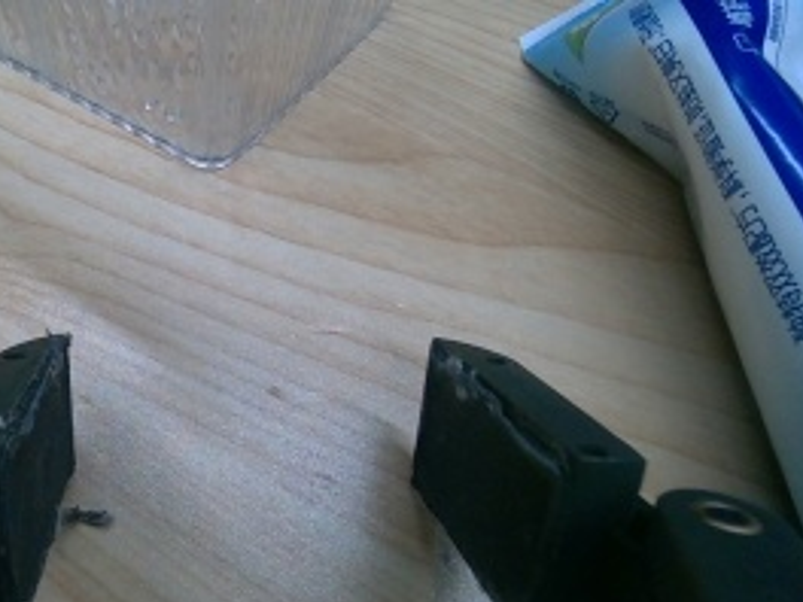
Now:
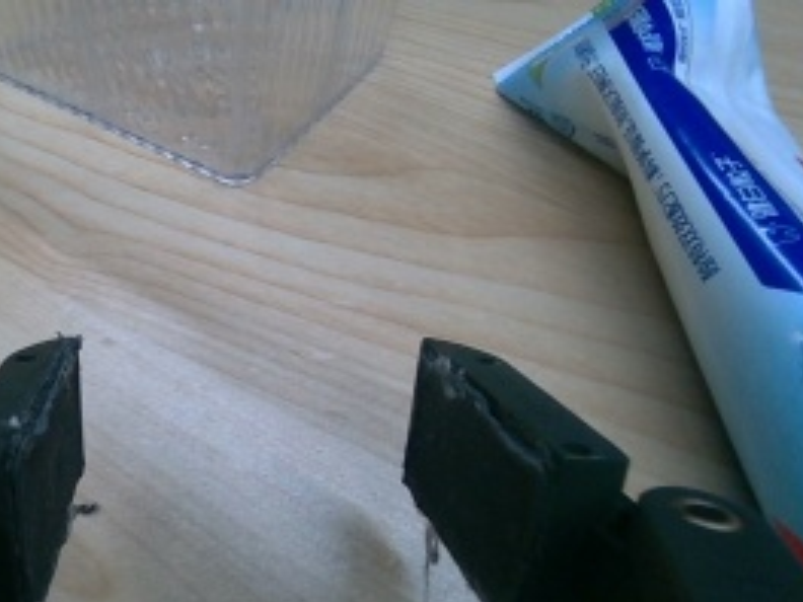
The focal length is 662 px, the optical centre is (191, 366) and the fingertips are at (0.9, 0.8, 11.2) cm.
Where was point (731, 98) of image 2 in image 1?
out of view
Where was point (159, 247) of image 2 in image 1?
[111, 247]
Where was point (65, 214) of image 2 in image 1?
out of view
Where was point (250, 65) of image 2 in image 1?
[230, 15]
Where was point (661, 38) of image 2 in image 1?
[750, 7]
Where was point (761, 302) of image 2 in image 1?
out of view
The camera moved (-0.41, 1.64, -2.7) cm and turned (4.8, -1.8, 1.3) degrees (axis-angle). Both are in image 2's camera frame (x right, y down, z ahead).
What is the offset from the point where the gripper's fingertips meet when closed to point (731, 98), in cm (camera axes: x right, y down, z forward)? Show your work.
In image 1: out of view, so can't triangulate
Depth ≈ 13.9 cm
Right of the camera ≈ 11.5 cm
Down from the camera ≈ -5.7 cm
Offset = (right, down, depth) - fingertips = (11.5, -5.7, 13.9) - (0.9, 0.8, 11.2) = (10.6, -6.5, 2.7) cm
Between the fingers? no
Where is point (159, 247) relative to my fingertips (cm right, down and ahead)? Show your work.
In image 1: (111, 247)
Lens distortion: small
Without the rotation = (111, 247) rotated by (-4.8, 1.8, -1.3) degrees = (131, 305)
Shift in y = 305 - 247 = 58 px
Pixels from centre = 305 - 366 = -61 px
Depth = (focal length * move down - pixels from centre * move ahead) / shift = (662 * 1.64 - (-61) * (-2.7)) / 58 = (1085.68 - 164.7) / 58 = 920.98 / 58 = 15.9 cm
Right of the camera = (x - centre x) * depth / focal length = (159 - 191) * 15.9 / 662 = -0.8 cm
Down from the camera = (y - centre y) * depth / focal length = (247 - 366) * 15.9 / 662 = -2.9 cm
Offset = (right, down, depth) - fingertips = (-0.8, -2.9, 15.9) - (0.9, 0.8, 11.2) = (-1.7, -3.7, 4.7) cm
Between the fingers? no
